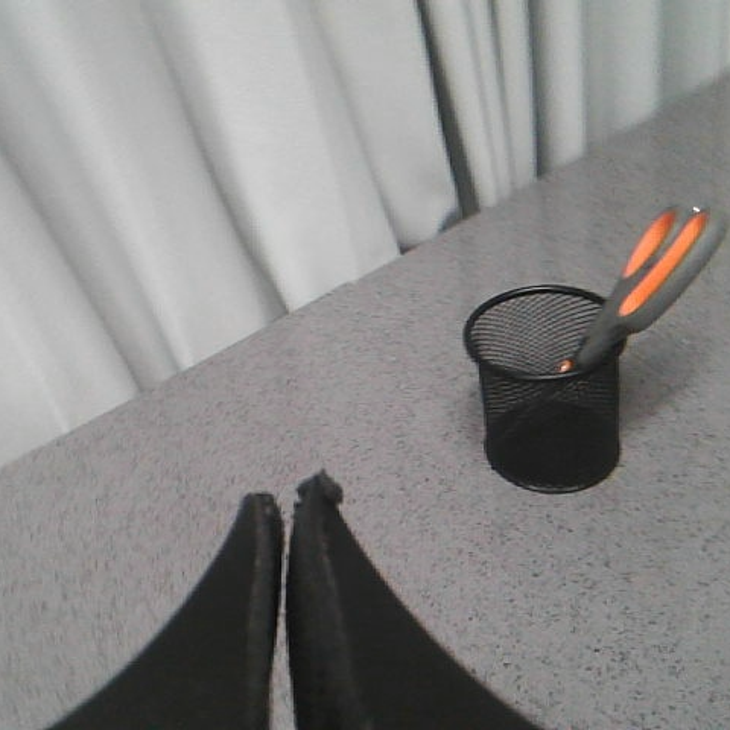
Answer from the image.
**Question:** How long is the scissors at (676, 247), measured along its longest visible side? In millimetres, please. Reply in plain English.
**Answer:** The actual length of the scissors at (676, 247) is close to 102 mm.

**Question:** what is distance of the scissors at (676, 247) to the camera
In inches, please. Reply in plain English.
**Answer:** The range from the camera to the scissors at (676, 247) is 14.9 in.

